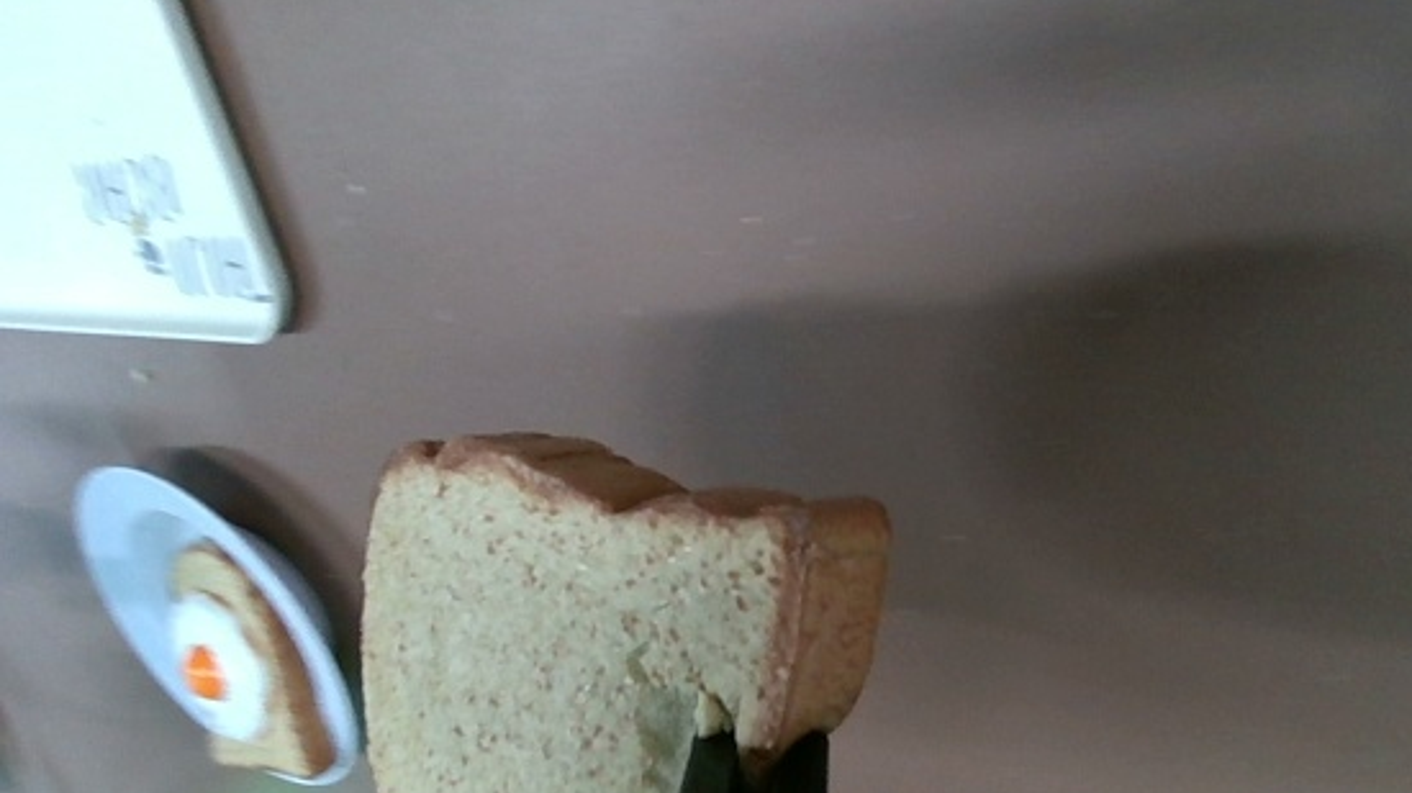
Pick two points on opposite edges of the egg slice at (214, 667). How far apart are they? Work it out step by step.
Actual size ≈ 8.7 cm
Edges: (174, 604), (256, 734)
Apparent size = √((256 − 174)² + (734 − 604)²) = 154 px
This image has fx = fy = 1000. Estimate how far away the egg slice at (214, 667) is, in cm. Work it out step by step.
Depth = focal length × actual size ÷ apparent size = 1000 × 8.7 ÷ 154 = 56.5 cm
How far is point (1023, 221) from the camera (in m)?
0.269
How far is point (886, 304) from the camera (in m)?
0.300
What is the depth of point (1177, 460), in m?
0.278
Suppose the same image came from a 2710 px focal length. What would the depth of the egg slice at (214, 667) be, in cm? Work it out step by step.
Depth = focal length × actual size ÷ apparent size = 2710 × 8.7 ÷ 154 = 153.1 cm
